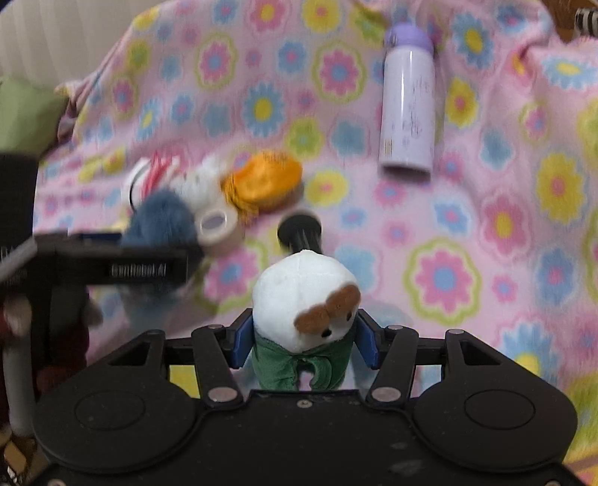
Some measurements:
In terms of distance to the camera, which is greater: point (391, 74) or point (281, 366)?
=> point (391, 74)
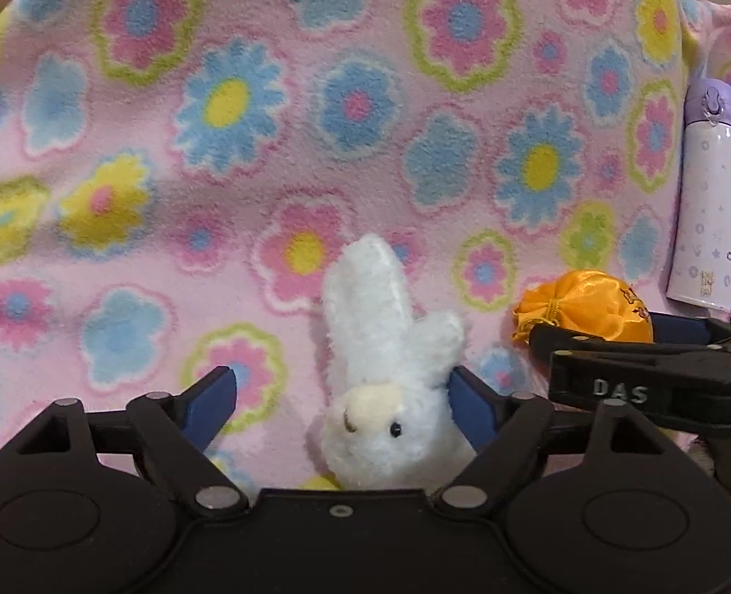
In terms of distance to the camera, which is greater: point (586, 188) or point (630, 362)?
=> point (586, 188)
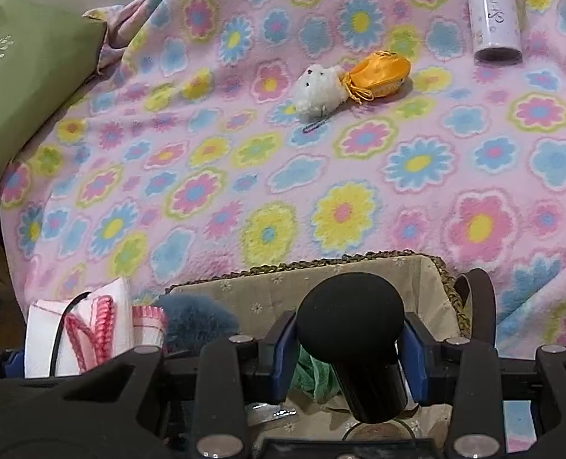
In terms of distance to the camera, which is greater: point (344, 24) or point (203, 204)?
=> point (344, 24)
